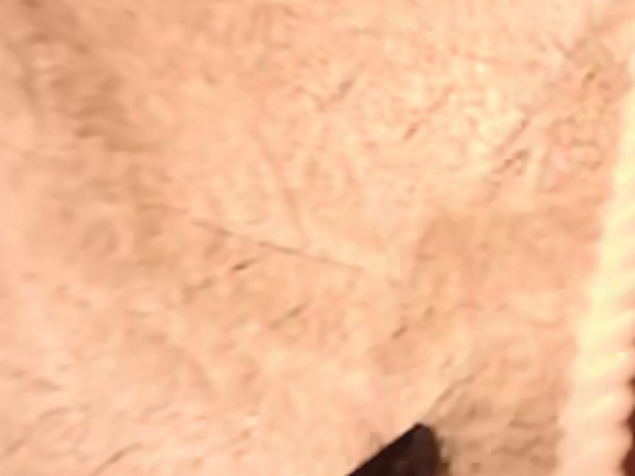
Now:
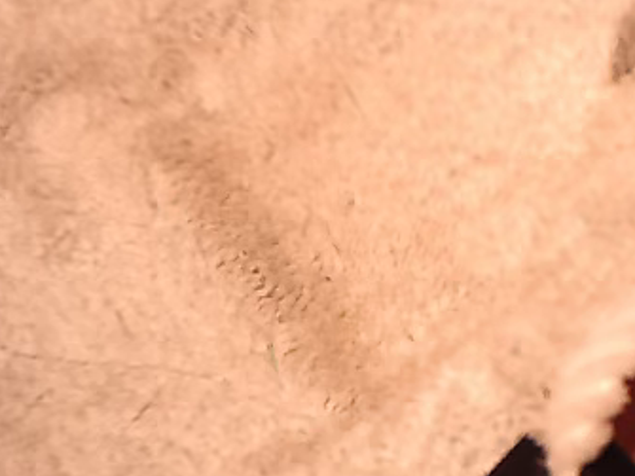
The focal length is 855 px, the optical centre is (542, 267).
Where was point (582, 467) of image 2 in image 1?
on the gripper
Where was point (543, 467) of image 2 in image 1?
on the gripper
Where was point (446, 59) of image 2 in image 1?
out of view
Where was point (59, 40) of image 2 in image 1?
out of view
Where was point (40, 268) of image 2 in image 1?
out of view
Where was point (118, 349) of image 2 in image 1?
out of view
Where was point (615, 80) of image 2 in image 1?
out of view
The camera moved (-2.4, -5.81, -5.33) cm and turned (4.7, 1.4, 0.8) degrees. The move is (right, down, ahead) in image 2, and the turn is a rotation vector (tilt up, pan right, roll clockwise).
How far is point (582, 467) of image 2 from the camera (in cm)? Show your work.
Match in image 1: it moves with the camera, so can't triangulate
Depth ≈ 11.4 cm
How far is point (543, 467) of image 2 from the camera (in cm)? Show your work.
Match in image 1: it moves with the camera, so can't triangulate
Depth ≈ 11.4 cm
